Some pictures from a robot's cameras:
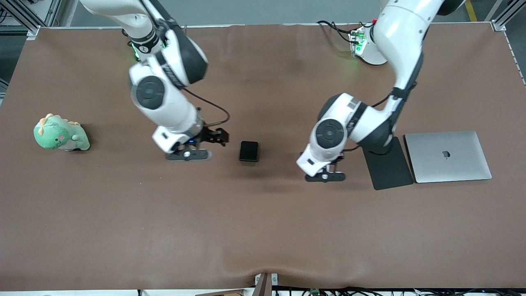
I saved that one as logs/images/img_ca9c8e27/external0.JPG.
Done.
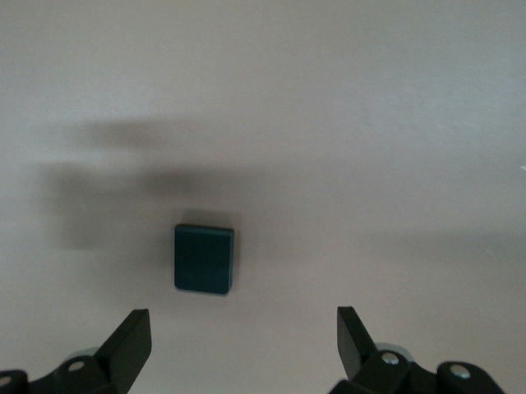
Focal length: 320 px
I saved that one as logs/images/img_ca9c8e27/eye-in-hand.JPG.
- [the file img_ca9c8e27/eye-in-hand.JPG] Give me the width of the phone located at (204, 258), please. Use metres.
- 0.070 m
